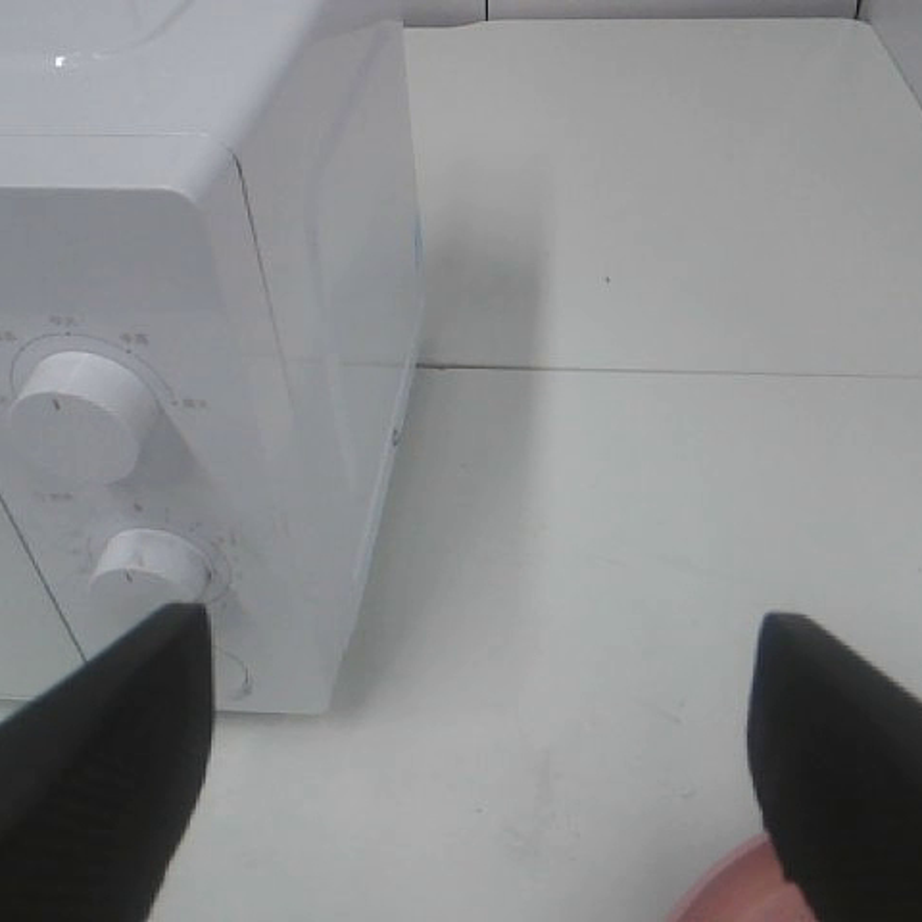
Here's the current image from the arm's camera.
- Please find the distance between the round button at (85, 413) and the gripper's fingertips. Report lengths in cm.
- ~18.9 centimeters.
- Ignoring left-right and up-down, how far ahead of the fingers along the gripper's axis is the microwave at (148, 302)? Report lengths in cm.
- ~15.8 centimeters.
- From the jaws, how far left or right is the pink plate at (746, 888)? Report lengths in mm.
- 93 millimeters right.
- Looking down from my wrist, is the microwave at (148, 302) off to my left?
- Yes.
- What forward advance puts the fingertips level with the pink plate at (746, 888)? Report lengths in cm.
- ~15.3 centimeters.
